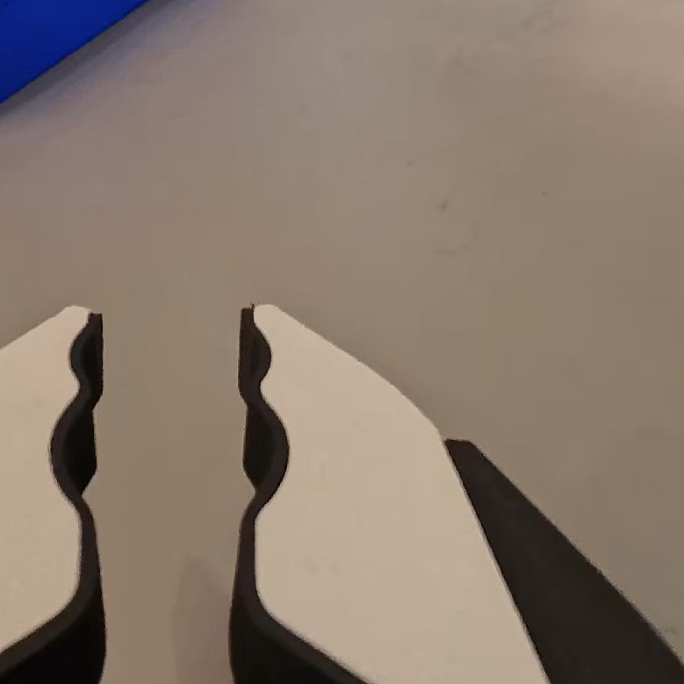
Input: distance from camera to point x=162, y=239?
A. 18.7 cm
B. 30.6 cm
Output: B. 30.6 cm
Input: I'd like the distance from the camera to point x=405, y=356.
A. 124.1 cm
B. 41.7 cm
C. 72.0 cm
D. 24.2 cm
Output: D. 24.2 cm
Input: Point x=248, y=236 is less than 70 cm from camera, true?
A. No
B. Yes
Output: B. Yes
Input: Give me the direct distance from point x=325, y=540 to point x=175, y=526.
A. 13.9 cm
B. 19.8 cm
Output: A. 13.9 cm
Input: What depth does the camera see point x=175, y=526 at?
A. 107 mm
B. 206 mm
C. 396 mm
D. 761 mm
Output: B. 206 mm
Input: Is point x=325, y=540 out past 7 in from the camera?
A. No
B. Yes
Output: A. No
